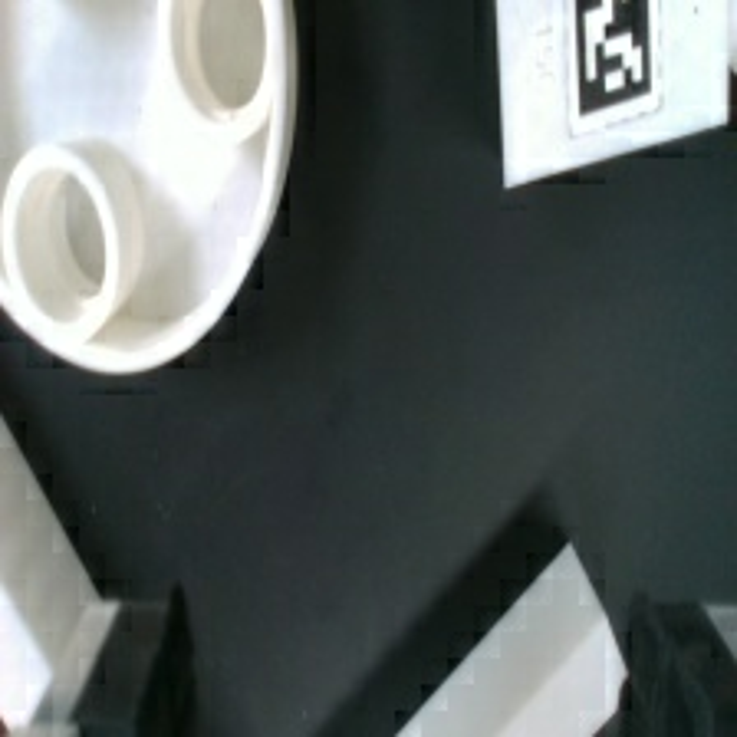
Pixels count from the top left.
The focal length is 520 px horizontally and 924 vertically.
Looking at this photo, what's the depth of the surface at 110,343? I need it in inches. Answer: about 6.0 inches
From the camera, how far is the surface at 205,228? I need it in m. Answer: about 0.166 meters
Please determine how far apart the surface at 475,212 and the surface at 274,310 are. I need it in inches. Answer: about 2.9 inches
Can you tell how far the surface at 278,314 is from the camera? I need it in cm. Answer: about 18.3 centimeters
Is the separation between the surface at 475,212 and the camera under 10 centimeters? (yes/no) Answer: no
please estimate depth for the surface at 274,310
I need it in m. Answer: about 0.183 meters
